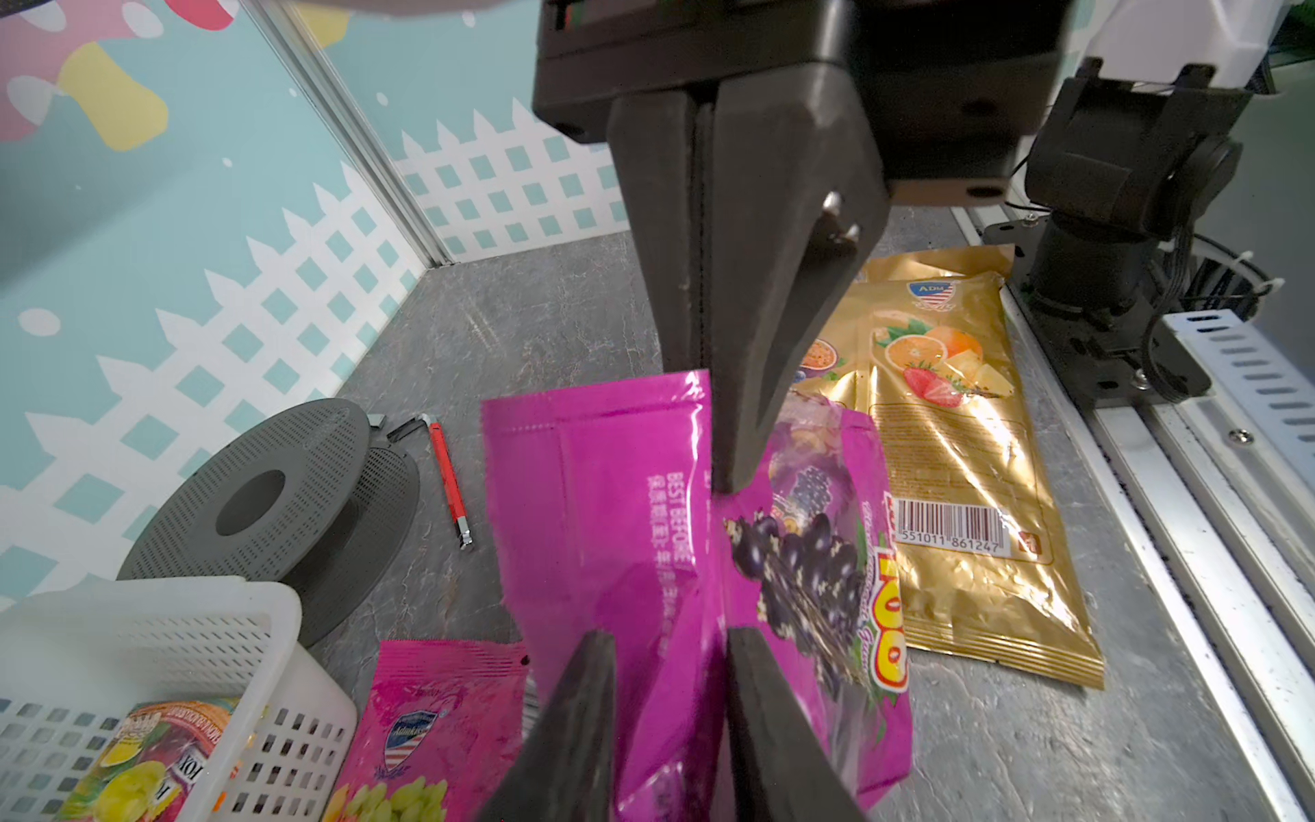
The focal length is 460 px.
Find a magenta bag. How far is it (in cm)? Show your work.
Pixel: (596, 455)
Edges: (508, 608), (718, 594)
Size in pixels = sqrt((718 - 508)^2 + (608 - 594)^2) = 210 px
Physical size: about 4.9 cm
Depth = focal length * physical size / size in pixels = 460 * 4.9 / 210 = 10.7 cm
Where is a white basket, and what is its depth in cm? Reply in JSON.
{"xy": [166, 635], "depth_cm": 29.7}
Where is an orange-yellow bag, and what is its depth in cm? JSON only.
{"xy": [911, 357], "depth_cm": 30.8}
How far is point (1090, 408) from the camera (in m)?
0.291
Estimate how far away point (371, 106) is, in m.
0.629
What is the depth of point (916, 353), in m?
0.310
